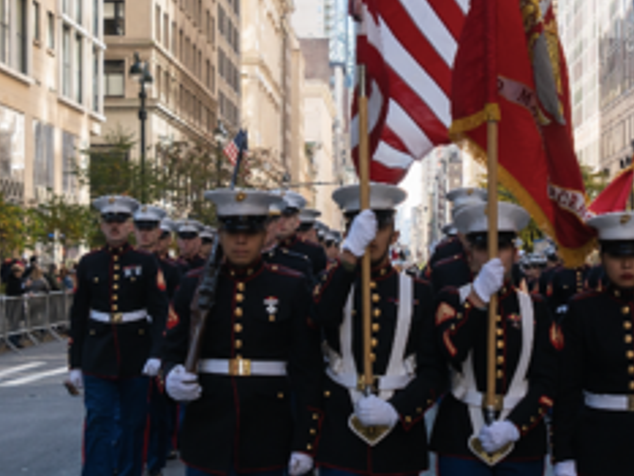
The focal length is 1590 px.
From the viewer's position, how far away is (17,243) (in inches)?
1638

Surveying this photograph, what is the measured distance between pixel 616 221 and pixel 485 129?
2.77 feet

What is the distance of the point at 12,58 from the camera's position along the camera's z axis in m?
57.3

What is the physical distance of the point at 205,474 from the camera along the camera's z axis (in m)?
6.45

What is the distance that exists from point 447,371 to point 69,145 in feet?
202

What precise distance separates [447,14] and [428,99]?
438 mm

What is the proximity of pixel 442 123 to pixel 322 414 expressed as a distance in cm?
179

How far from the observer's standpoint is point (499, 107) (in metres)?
7.13

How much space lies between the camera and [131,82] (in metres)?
78.5

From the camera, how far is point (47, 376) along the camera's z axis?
23186mm

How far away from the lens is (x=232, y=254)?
6552mm

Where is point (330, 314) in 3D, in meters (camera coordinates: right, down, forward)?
(0.06, 0.31, 6.43)

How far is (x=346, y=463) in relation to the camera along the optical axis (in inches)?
247

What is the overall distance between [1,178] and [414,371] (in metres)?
50.1

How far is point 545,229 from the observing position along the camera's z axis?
735cm

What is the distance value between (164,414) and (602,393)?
6001mm

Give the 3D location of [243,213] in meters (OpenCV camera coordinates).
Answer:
(-0.30, -0.10, 6.61)

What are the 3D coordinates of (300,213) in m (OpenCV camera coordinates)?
(-0.12, -0.20, 12.73)
